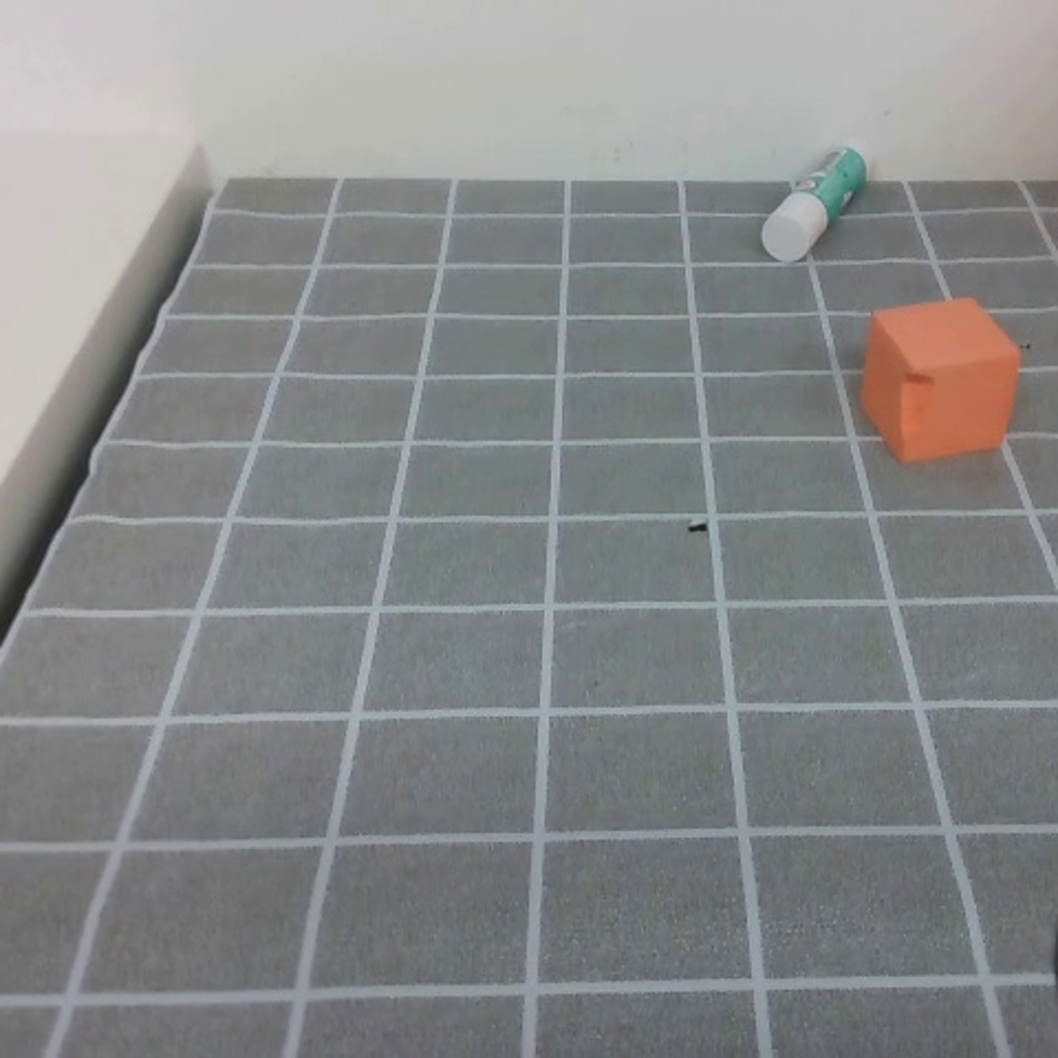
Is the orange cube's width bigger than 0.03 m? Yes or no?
Yes.
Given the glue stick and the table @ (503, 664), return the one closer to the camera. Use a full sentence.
Looking at the glue stick and the table, the camera sits closer to the table.
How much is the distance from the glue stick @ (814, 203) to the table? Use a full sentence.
Measured in 3D, the distance from the glue stick to the table is 0.260 m.
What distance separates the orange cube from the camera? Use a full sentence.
The estimated depth of the orange cube from the camera is 0.410 m.
